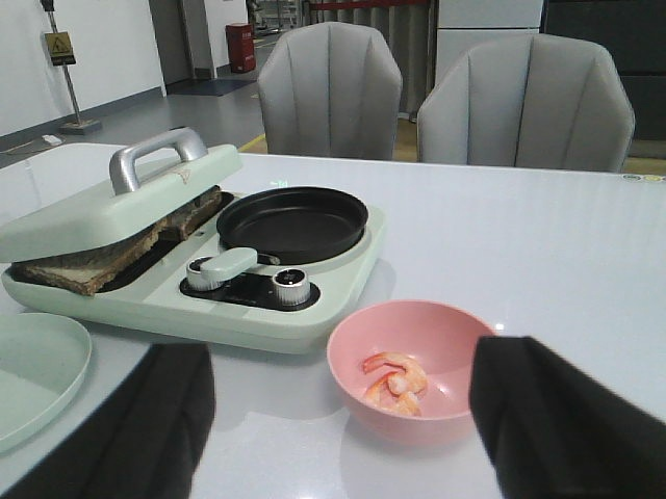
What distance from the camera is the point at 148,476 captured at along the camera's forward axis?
70 millimetres

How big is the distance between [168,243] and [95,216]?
115 millimetres

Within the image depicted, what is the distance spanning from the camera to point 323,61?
181.0 cm

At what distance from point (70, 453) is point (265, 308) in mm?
367

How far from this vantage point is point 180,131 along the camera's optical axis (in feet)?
1.807

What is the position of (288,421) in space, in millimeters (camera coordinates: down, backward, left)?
(144, -403, 33)

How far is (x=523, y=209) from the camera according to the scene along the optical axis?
2.410 ft

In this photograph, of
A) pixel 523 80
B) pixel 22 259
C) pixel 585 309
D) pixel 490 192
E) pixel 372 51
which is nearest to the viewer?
pixel 22 259

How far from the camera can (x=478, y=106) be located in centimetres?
130.4

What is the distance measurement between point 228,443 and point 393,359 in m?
0.146

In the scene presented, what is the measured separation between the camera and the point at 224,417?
41.0 centimetres

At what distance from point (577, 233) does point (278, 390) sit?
0.449 metres

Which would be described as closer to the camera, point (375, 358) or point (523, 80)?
point (375, 358)

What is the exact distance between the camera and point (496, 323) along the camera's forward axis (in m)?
0.502

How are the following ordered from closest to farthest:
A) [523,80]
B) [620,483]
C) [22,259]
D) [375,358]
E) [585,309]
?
[620,483] < [375,358] < [22,259] < [585,309] < [523,80]

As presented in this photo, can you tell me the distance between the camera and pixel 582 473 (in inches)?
2.74

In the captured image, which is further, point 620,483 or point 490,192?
point 490,192

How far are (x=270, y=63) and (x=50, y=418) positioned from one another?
153.2 centimetres

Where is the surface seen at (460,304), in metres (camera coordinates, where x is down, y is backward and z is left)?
(0.069, -0.535, -0.136)

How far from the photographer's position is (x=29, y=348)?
0.489m

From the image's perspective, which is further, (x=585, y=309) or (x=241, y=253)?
(x=585, y=309)

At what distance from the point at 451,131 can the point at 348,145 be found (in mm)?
640

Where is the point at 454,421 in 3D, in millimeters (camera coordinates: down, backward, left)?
(117, -327, -79)
